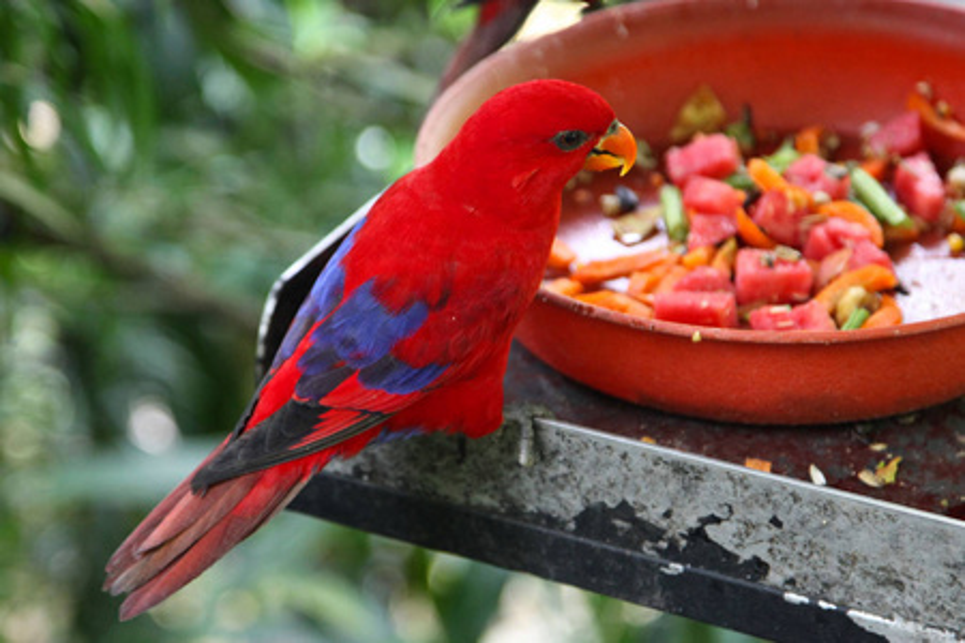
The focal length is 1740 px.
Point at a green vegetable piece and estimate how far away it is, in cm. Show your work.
Pixel: (878, 198)
Edges: (852, 168), (906, 226)
Apparent size = √((906 - 852)² + (226 - 168)²) = 79 px
Physical size ≈ 3.6 cm
Depth = focal length · physical size / apparent size = 1740 · 3.6 / 79 = 79.3 cm
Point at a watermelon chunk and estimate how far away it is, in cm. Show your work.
Pixel: (698, 307)
Edges: (655, 305), (736, 311)
Apparent size = √((736 - 655)² + (311 - 305)²) = 81 px
Physical size ≈ 3.4 cm
Depth = focal length · physical size / apparent size = 1740 · 3.4 / 81 = 73.0 cm
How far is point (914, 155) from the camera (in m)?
0.832
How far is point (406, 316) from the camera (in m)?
0.695
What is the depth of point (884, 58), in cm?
85.4
